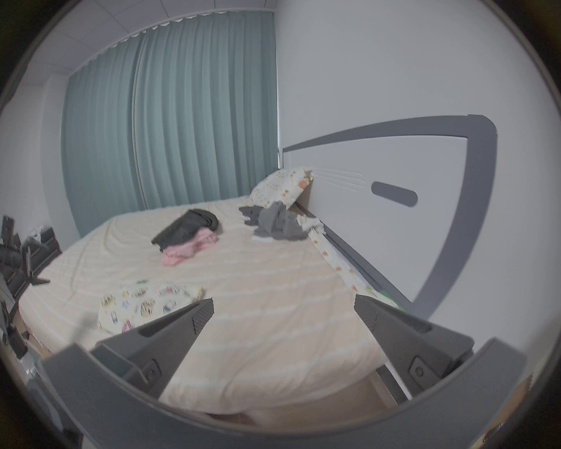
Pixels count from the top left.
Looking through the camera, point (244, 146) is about 62.5 inches away.
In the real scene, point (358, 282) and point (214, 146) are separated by 68.9 inches, point to point.
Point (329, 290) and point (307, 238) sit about 12.3 inches from each other.
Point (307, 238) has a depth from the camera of 27.0 inches.
